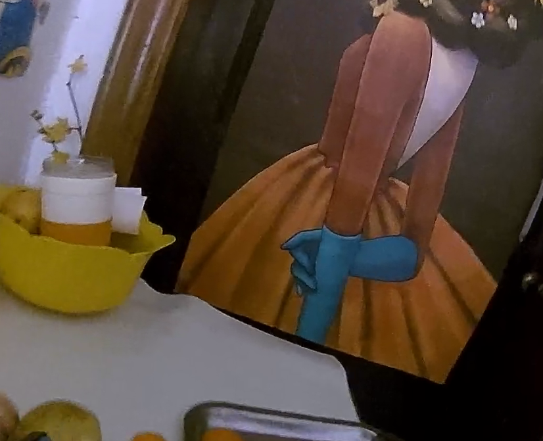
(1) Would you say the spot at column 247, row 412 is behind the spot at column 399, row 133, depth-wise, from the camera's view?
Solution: no
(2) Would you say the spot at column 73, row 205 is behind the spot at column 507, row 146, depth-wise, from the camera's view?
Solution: no
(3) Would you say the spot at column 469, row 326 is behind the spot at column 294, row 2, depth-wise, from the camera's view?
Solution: yes
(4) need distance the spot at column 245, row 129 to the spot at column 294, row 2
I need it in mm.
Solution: 247
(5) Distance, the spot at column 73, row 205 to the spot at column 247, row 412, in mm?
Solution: 271
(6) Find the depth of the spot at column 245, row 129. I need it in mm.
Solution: 837
